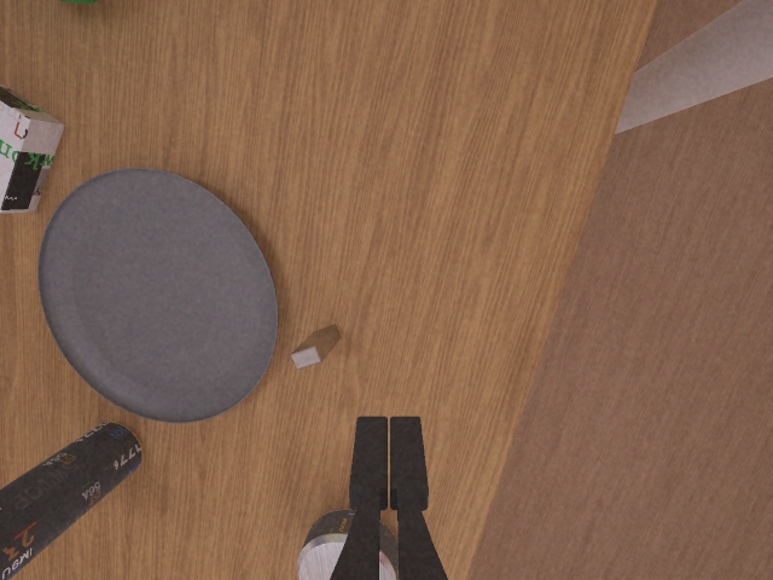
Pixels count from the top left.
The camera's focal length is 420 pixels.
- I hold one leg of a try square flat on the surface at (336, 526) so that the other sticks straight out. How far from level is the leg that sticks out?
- 0 degrees.
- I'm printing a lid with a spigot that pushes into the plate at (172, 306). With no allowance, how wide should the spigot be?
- 21 cm.
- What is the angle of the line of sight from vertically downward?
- 16 degrees.
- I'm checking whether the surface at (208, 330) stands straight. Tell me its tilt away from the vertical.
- 90 degrees.
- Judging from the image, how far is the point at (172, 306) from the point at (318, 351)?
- 15 cm.
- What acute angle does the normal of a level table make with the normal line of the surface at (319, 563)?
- 0 degrees.
